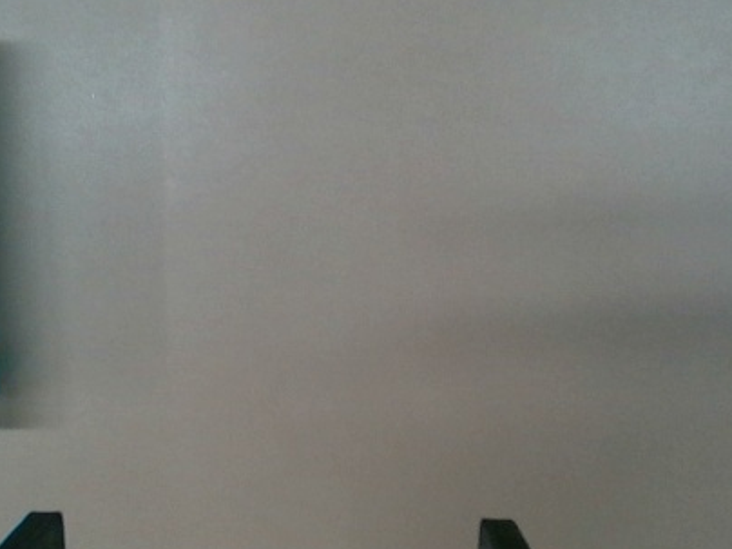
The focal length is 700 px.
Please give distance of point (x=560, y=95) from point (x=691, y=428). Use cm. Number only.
31
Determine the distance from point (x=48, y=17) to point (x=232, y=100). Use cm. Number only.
16
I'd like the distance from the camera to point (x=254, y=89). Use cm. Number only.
57
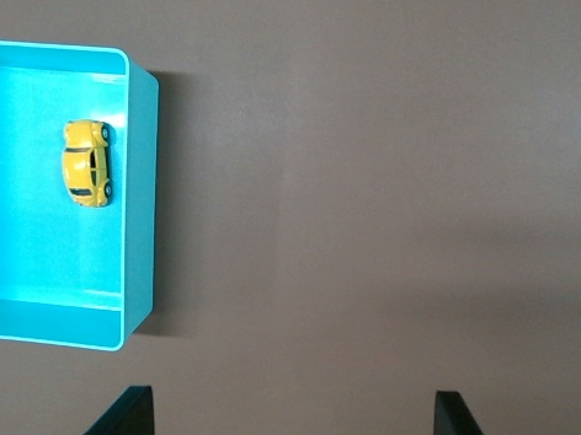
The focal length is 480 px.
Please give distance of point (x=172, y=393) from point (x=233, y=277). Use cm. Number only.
18
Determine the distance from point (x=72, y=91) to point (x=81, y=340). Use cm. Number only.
30
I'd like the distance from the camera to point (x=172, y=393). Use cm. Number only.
64
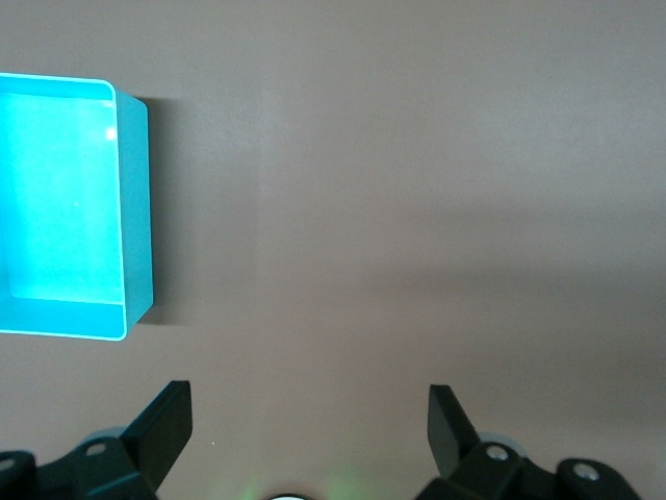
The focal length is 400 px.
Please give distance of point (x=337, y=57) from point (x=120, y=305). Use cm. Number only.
49
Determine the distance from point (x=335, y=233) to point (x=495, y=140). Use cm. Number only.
26
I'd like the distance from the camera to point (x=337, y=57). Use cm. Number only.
54
